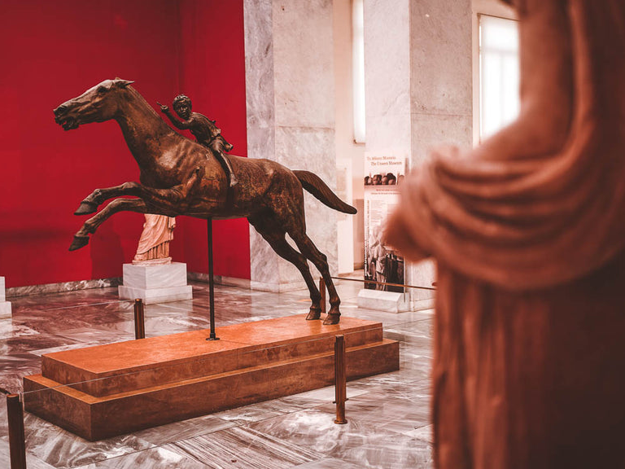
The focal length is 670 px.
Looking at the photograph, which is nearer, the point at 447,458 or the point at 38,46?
the point at 447,458

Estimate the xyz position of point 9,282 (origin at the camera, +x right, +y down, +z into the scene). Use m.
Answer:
(-5.53, 0.87, 12.22)

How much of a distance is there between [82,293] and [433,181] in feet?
40.1

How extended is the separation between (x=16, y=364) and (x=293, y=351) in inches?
122

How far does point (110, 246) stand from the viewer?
535 inches

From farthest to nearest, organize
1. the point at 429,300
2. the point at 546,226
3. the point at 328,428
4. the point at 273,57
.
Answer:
the point at 273,57
the point at 429,300
the point at 328,428
the point at 546,226

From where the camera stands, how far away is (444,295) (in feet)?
4.36

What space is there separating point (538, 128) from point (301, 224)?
494 cm

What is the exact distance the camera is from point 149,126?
17.1ft

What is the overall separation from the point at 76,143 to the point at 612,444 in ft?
42.8

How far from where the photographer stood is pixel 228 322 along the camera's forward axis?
890 cm

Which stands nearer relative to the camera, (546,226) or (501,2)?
(546,226)

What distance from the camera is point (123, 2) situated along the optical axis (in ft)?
45.0

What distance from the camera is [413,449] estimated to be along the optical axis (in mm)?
4131

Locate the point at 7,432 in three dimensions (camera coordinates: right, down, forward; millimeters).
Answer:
(-1419, 923, 3122)

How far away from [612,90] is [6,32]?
12937mm

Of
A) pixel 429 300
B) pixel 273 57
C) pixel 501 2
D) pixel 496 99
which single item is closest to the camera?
pixel 501 2

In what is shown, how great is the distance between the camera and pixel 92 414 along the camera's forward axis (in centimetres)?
437

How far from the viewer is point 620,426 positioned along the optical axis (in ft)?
4.28

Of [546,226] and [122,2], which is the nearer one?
[546,226]

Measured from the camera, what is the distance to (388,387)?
5620mm

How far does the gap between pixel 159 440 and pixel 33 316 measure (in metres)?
6.29

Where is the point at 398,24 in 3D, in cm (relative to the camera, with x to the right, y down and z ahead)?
(117, -286, 916)
